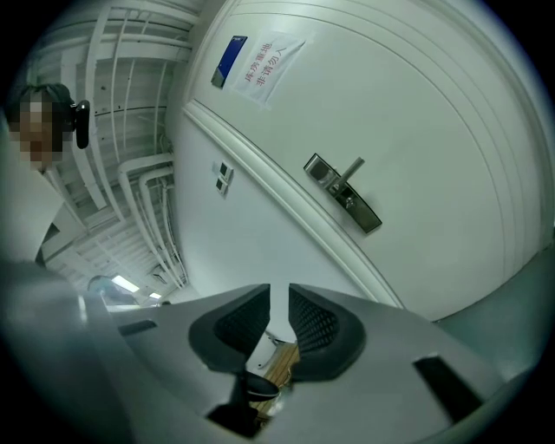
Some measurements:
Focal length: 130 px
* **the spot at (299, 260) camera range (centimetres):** 64
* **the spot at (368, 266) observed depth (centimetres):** 46
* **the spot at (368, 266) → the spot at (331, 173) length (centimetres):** 40
